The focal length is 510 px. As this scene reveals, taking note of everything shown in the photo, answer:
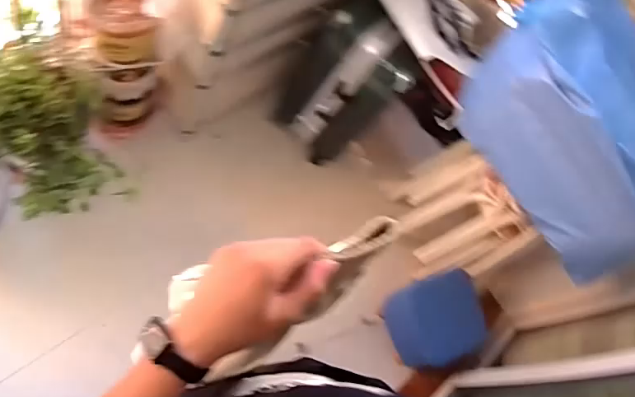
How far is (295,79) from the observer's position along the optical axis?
5.321 feet

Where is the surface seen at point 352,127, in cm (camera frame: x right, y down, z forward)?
(11.3, -22.9, 162.9)

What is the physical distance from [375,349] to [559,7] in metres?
1.21

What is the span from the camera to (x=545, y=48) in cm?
109.4

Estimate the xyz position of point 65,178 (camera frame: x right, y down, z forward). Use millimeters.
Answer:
(-613, -43, 1131)

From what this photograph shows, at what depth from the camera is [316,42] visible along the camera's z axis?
1.48m

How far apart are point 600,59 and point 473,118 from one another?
39.6cm

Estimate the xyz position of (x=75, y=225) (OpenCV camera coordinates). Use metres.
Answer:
(-0.739, 0.092, 1.435)

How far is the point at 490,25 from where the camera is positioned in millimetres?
1624

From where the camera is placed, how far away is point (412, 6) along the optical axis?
1258mm

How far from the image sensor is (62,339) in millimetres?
1399

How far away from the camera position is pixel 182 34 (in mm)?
1201

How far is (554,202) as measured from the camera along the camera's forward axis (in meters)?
1.17

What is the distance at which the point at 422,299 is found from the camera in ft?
4.83
